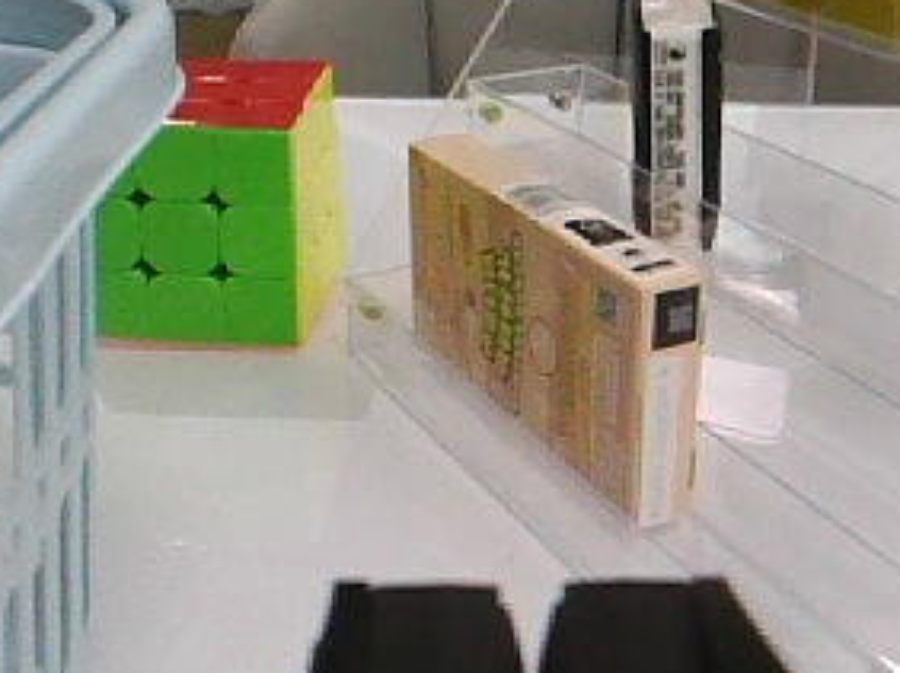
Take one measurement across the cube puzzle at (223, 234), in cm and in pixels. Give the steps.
True size ≈ 11.7 cm
Edge pixels: (223, 59), (223, 346)
Size in the image = 346 - 59 = 287 px
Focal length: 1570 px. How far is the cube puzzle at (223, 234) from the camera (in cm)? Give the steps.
Distance from the camera = focal length × true size / size in the image = 1570 × 11.7 / 287 = 64.0 cm
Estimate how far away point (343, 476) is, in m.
0.523
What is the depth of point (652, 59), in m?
0.494
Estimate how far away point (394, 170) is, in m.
0.792
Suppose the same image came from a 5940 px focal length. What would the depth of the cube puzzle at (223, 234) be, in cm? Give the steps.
Distance from the camera = focal length × true size / size in the image = 5940 × 11.7 / 287 = 242.2 cm
